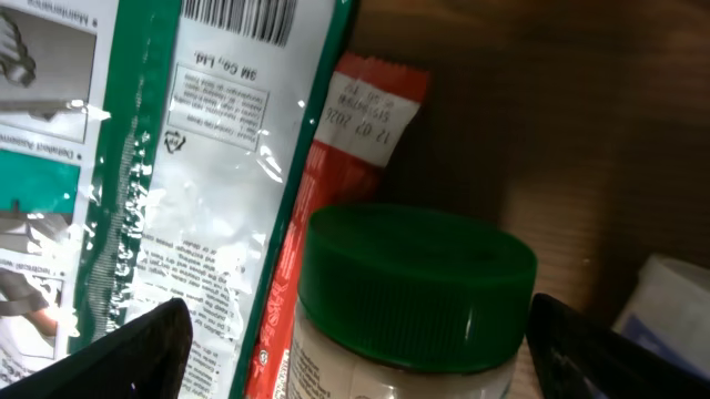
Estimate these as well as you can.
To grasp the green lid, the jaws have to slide right.
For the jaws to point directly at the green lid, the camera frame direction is up.
